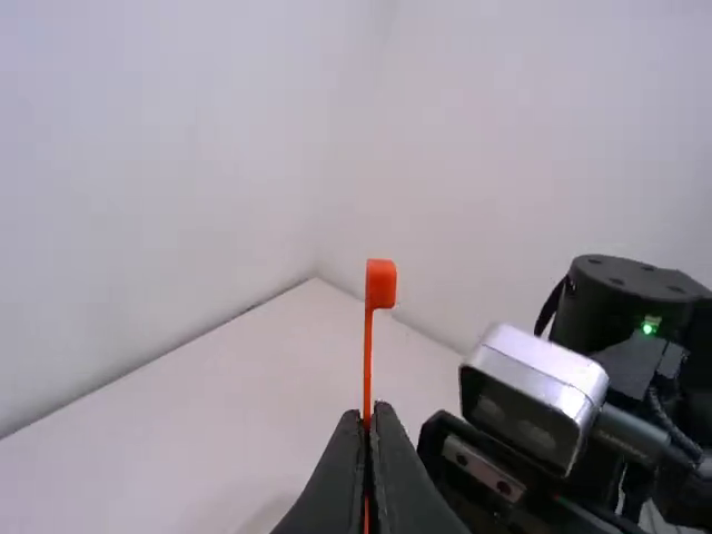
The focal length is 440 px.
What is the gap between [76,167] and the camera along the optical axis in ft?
1.381

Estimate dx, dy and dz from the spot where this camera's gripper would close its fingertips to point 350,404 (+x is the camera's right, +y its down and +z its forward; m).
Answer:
(-0.024, 0.176, 0.590)

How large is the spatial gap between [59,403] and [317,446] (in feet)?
1.059

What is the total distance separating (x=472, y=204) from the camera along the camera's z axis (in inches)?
34.17

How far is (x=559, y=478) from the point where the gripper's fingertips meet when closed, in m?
0.121

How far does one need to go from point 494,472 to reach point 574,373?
7.0 cm

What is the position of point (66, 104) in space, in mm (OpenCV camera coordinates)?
(-272, -152, 390)

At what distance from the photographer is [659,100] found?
707 mm

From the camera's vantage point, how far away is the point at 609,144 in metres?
0.749

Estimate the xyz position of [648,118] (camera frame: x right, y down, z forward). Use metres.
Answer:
(0.472, -0.255, 0.718)

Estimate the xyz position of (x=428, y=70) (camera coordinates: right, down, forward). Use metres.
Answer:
(0.122, -0.387, 0.835)

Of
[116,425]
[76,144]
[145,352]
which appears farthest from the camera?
[145,352]

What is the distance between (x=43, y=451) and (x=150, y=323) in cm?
19.7

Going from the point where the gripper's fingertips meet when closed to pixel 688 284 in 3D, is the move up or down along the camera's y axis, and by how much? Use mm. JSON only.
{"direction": "up", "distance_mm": 28}

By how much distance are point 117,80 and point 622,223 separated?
0.791 m

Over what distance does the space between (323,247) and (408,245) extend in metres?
0.212

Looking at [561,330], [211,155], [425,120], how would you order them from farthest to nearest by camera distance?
[425,120] → [211,155] → [561,330]

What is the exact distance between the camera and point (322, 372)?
734mm

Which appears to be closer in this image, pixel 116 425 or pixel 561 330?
pixel 561 330

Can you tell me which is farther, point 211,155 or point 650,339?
point 211,155

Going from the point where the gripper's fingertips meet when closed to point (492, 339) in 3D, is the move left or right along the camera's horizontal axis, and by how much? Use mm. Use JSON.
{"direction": "right", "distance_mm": 44}

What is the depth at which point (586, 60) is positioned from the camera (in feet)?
2.401

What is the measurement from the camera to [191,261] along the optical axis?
634 mm

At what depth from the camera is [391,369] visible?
2.663 feet

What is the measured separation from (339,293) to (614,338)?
83.8cm

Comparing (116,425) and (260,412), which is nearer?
(116,425)

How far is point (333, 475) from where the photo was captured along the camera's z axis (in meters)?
0.064
